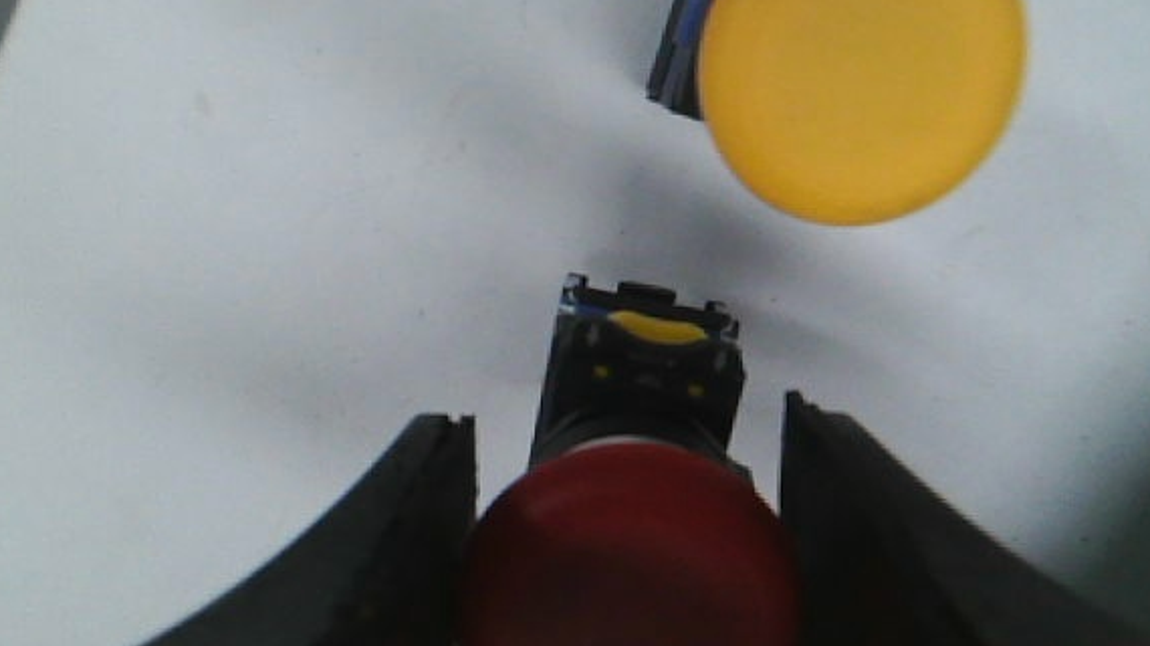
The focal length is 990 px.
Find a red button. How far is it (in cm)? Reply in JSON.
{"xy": [630, 632], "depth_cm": 10.6}
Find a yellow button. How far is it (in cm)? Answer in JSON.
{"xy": [862, 45], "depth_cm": 11.2}
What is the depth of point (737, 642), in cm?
10.6
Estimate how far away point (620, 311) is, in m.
0.149
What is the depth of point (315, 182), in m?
0.191
